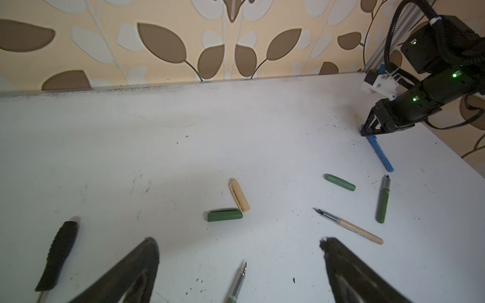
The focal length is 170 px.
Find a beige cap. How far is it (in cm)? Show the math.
Pixel: (239, 195)
Edge pixels: (230, 179), (246, 211)
Apparent size = sqrt((246 - 230)**2 + (211 - 179)**2) = 36 px
True size ~ 6.2 cm
Distance from the camera = focal length * true size / apparent size = 170 * 6.2 / 36 = 29.3 cm
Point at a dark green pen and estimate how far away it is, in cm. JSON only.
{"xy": [237, 281], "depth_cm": 23.6}
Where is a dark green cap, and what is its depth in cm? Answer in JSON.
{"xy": [224, 215], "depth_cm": 27.7}
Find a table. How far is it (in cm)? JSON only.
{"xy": [158, 131], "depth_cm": 36.3}
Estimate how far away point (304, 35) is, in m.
0.506
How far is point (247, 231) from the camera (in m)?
0.279
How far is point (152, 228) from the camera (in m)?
0.260
